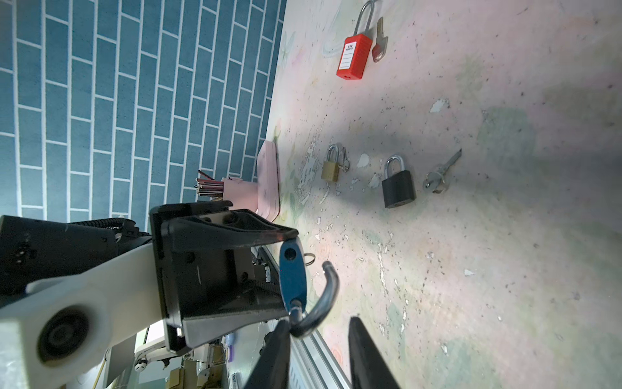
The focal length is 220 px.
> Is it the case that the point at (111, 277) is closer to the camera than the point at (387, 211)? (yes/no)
yes
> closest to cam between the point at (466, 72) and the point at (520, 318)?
the point at (520, 318)
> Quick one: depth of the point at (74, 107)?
526 mm
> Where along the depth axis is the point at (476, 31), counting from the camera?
178 mm
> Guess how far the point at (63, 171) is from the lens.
543 mm
